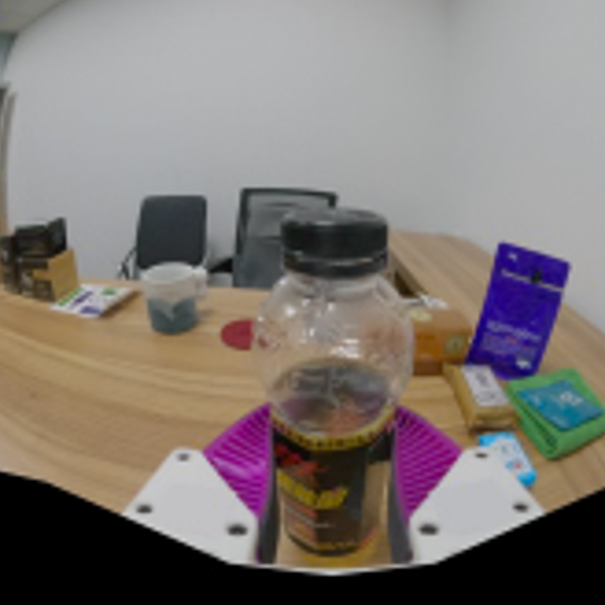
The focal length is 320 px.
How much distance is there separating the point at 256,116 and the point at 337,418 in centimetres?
176.0

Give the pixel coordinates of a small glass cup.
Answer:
[175,304]

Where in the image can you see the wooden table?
(68, 389)

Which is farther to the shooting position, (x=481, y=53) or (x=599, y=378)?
(x=481, y=53)

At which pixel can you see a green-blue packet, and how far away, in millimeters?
(562, 415), 282 millimeters

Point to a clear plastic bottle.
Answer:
[333,370]

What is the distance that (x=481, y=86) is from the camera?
1069 millimetres

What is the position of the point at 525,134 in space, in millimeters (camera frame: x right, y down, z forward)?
(812, -614, 851)

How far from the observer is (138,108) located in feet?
4.762

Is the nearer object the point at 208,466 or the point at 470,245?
the point at 208,466

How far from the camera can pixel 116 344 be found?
44.9 cm

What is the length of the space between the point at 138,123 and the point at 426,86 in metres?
1.673

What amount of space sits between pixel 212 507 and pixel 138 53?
221.2 cm

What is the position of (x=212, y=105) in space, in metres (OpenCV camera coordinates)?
(-0.523, -1.060, 1.472)

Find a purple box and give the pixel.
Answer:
[521, 304]

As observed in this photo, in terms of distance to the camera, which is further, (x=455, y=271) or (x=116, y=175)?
(x=116, y=175)

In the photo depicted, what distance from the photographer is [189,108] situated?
147.4cm

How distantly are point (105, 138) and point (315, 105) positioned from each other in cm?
130.6

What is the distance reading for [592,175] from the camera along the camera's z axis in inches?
22.30

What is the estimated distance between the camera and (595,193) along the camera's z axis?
56.7 centimetres

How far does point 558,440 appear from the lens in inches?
9.82

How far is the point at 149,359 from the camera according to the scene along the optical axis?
1.403ft
